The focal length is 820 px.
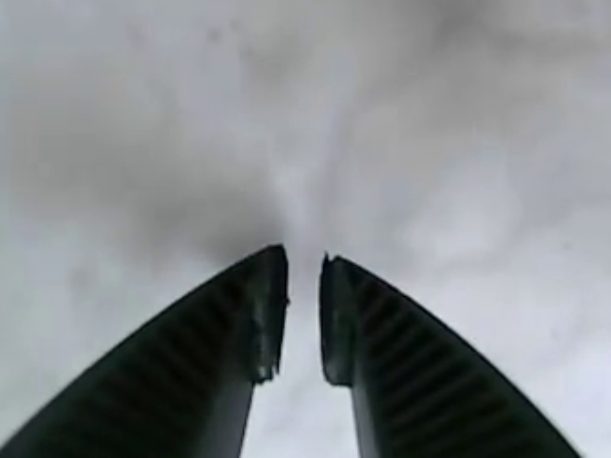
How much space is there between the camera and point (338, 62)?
122 millimetres

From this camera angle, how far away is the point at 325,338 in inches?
4.90

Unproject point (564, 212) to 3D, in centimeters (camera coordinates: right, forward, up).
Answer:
(4.2, 13.1, 0.3)

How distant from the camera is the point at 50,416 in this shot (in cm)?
9.7

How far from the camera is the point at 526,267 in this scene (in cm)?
13.4

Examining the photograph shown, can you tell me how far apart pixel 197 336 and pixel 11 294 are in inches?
1.59

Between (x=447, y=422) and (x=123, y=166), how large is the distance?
63mm

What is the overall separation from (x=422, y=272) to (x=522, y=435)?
0.144ft

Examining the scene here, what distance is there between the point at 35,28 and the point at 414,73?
56mm

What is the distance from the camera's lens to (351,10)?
0.390ft

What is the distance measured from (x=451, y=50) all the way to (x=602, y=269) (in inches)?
1.78

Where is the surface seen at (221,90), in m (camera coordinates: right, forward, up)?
(-0.013, 0.123, 0.021)

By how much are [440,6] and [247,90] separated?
3.1cm

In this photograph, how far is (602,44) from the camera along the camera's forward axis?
0.122 metres

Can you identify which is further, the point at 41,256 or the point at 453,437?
the point at 41,256

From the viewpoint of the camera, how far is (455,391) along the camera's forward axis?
102 mm

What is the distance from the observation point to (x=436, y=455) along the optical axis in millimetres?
93

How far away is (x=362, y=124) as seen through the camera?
0.411 feet

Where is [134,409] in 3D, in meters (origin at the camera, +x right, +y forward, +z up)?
(-0.020, 0.100, -0.021)
